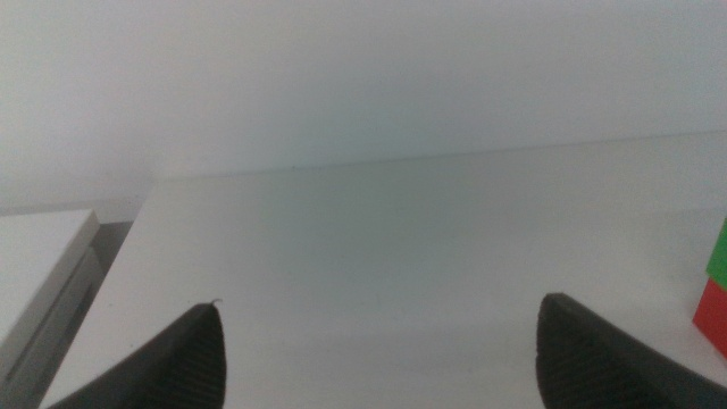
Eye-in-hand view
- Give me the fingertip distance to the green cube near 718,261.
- My estimate: 12.3 in.
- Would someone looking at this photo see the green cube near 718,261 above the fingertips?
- Yes.
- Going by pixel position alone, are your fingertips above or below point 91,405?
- In the picture, the fingertips are above point 91,405.
